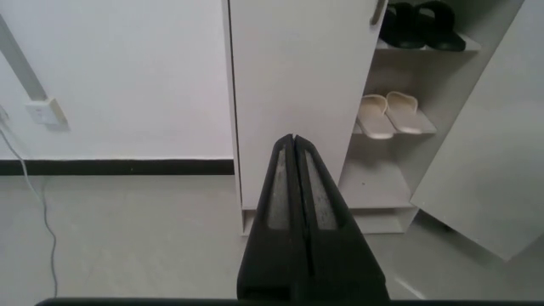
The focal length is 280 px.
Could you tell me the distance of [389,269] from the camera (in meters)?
0.846

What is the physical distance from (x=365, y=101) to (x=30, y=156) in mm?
1155

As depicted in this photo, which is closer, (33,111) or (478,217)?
(478,217)

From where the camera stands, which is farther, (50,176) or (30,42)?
(50,176)

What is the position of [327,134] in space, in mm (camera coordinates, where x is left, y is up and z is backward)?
(-129, 50, -626)

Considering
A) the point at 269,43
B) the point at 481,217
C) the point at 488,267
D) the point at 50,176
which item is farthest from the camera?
the point at 50,176

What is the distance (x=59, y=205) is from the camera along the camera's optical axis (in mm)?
970

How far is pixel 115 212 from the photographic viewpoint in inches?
37.66

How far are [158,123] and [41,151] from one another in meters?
0.452

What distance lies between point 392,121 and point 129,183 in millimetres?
919

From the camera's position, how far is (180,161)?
3.358 feet

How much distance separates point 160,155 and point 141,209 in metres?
0.198

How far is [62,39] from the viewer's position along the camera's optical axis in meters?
0.751

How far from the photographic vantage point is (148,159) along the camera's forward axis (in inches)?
40.23

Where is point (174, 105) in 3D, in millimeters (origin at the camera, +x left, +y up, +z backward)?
(304, 163, -890)

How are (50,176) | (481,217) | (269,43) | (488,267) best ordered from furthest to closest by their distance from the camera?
(50,176)
(488,267)
(481,217)
(269,43)

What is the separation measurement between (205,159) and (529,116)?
89.7 centimetres

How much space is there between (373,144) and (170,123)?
0.715 m

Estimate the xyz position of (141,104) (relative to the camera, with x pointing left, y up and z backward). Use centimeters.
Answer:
(40.8, 16.5, -88.5)

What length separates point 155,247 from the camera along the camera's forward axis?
2.854 ft

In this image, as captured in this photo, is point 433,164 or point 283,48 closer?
point 283,48

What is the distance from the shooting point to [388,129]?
27.54 inches

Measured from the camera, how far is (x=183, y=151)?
1.008 m
